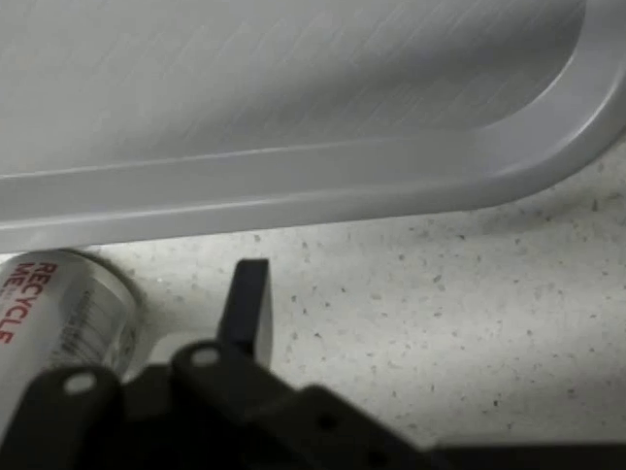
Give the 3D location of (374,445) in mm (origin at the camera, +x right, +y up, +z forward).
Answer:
(7, -25, 87)

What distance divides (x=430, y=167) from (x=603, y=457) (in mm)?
136

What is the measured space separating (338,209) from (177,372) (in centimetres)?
11.6

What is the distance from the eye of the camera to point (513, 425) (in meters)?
0.295

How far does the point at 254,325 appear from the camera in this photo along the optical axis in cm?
12.8

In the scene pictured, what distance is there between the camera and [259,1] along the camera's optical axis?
20.2cm

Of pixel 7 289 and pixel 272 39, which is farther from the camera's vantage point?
pixel 7 289

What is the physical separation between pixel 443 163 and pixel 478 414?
0.123m

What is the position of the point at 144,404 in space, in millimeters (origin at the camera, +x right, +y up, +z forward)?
(-26, -26, 113)

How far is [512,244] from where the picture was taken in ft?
0.814

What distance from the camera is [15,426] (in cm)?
9.9

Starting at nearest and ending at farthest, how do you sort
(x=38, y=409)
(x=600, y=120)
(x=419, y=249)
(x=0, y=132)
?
(x=38, y=409) → (x=600, y=120) → (x=0, y=132) → (x=419, y=249)

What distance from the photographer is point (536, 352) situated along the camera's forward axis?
0.274 m

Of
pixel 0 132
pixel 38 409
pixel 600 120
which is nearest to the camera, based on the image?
pixel 38 409

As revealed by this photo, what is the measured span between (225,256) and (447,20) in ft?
0.365

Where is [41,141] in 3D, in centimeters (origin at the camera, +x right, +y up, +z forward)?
(-8.7, 3.0, 22.7)

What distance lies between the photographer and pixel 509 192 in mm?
216

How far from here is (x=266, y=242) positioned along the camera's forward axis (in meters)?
0.250

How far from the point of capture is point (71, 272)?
0.795 feet

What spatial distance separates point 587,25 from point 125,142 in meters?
0.145

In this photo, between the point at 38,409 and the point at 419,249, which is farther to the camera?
the point at 419,249

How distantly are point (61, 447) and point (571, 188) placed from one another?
190 millimetres

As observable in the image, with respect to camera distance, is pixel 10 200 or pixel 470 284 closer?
pixel 10 200
